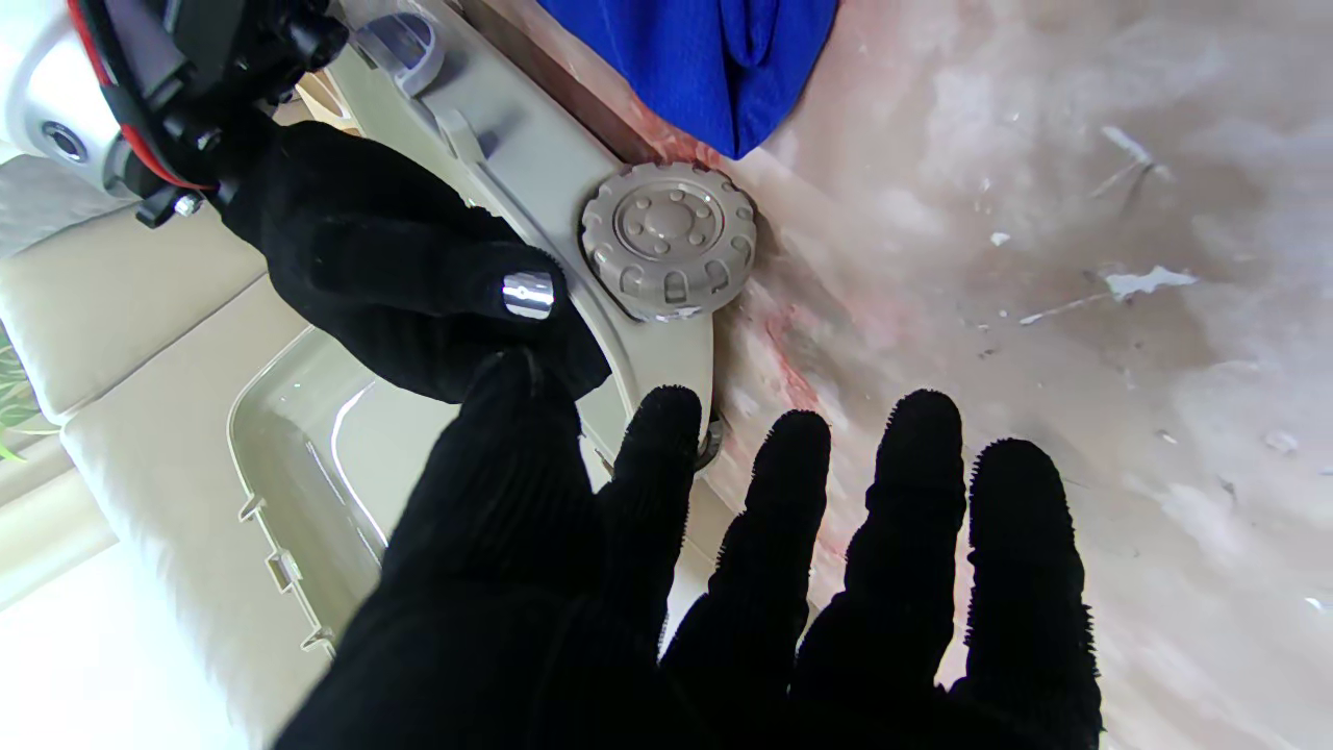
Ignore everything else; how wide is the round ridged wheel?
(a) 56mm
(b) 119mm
a
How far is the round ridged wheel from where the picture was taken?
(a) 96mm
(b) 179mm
b
